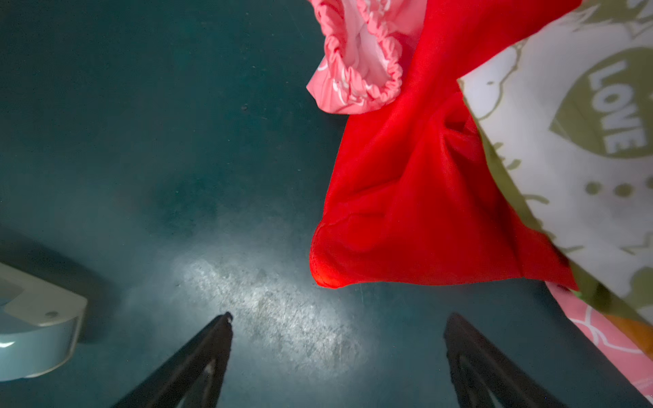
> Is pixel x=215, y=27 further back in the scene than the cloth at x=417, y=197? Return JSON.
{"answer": true}
